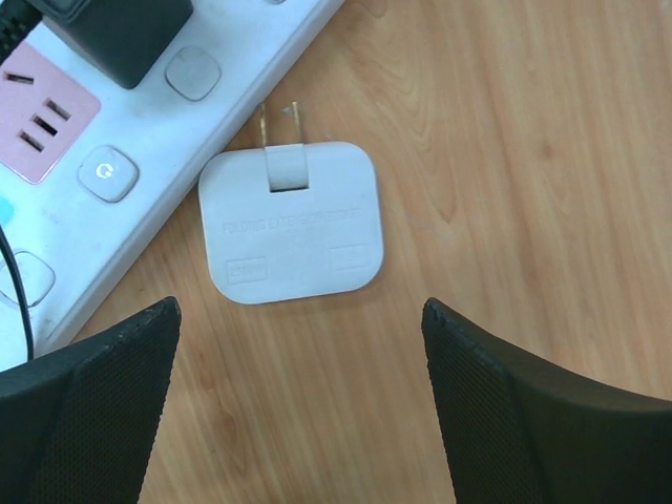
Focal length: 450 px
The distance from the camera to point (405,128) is 18.8 cm.
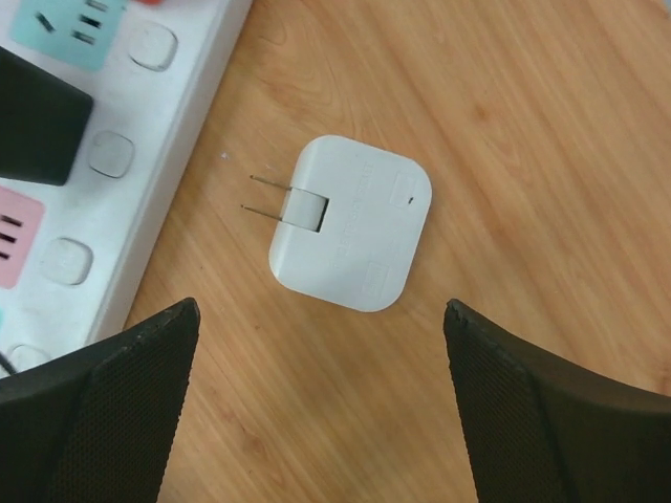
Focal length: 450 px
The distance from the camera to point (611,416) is 5.6 cm.
